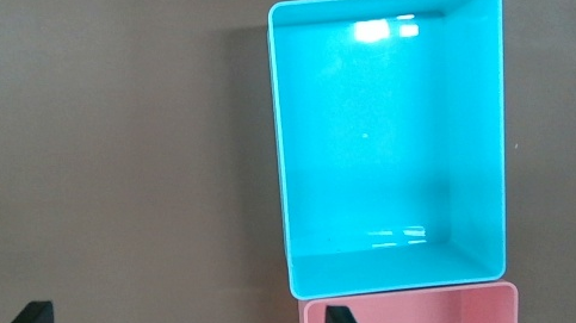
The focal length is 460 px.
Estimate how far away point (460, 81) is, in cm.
55.4
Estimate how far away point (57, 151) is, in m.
0.588
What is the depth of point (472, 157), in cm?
54.0
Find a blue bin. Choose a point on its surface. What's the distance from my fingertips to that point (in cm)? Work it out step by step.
Where the fingertips would meet: pixel (193, 315), depth ≈ 16.4 cm
Blue bin: pixel (389, 79), depth ≈ 58.4 cm
Ahead = object depth - fingertip depth = 58.4 - 16.4 = 42.0 cm
Right of the fingertips ≈ 22.1 cm
Down from the fingertips ≈ -14.6 cm
Total distance = sqrt(ahead^2 + right^2 + down^2) = sqrt(42.0^2 + 22.1^2 + (-14.6)^2) = 49.7 cm
